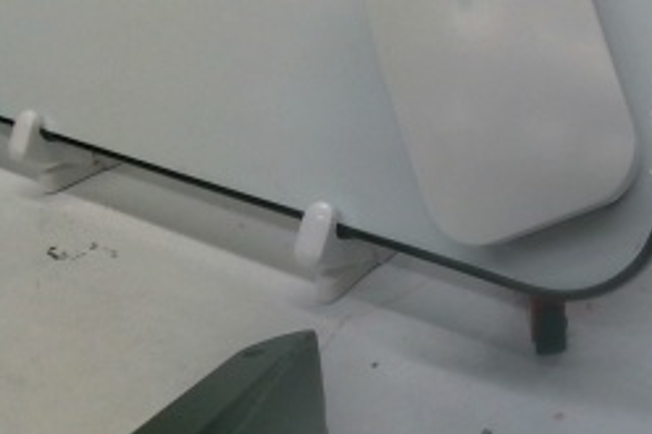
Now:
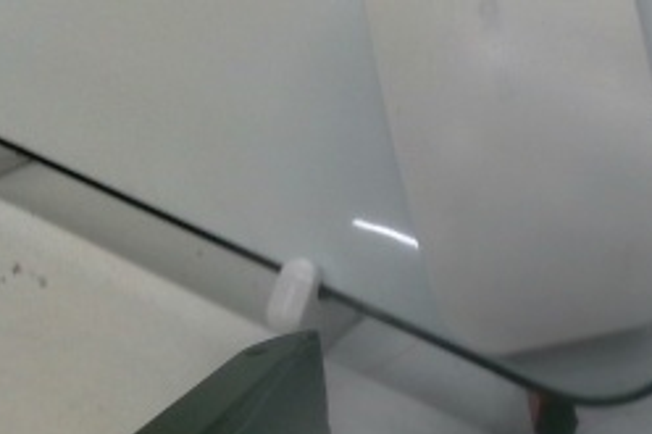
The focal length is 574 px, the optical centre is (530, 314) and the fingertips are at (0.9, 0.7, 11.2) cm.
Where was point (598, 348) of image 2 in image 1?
[574, 242]
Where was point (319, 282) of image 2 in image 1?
[336, 220]
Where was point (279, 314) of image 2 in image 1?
[304, 251]
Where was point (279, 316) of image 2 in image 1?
[305, 253]
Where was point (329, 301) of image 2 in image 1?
[348, 239]
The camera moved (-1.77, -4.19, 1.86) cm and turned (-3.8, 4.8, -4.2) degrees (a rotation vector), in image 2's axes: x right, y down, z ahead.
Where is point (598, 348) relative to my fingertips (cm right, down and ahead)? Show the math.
Same point in image 1: (574, 242)
Lens distortion: small
Without the rotation = (574, 242) rotated by (3.8, -4.8, 4.2) degrees = (533, 205)
Shift in y = 205 - 348 = -143 px
Pixels from centre = 205 - 314 = -109 px
Depth = (focal length × move down - pixels from centre × move ahead) / shift = (574 × (-4.19) - (-109) × 1.86) / (-143) = (-2405.06 - (-202.74)) / (-143) = -2202.32 / (-143) = 15.4 cm
Right of the camera = (x - centre x) × depth / focal length = (598 - 530) × 15.4 / 574 = 1.8 cm
Down from the camera = (y - centre y) × depth / focal length = (348 - 314) × 15.4 / 574 = 0.9 cm
Offset = (right, down, depth) - fingertips = (1.8, 0.9, 15.4) - (0.9, 0.7, 11.2) = (0.9, 0.2, 4.2) cm
Between the fingers? no
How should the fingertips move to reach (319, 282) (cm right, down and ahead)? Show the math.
Same point in image 1: (336, 220)
Lens distortion: small
Without the rotation = (336, 220) rotated by (3.8, -4.8, 4.2) degrees = (287, 160)
Shift in y = 160 - 282 = -122 px
Pixels from centre = 160 - 314 = -154 px
Depth = (focal length × move down - pixels from centre × move ahead) / shift = (574 × (-4.19) - (-154) × 1.86) / (-122) = (-2405.06 - (-286.44)) / (-122) = -2118.62 / (-122) = 17.4 cm
Right of the camera = (x - centre x) × depth / focal length = (319 - 530) × 17.4 / 574 = -6.4 cm
Down from the camera = (y - centre y) × depth / focal length = (282 - 314) × 17.4 / 574 = -1.0 cm
Offset = (right, down, depth) - fingertips = (-6.4, -1.0, 17.4) - (0.9, 0.7, 11.2) = (-7.3, -1.7, 6.2) cm
Between the fingers? no
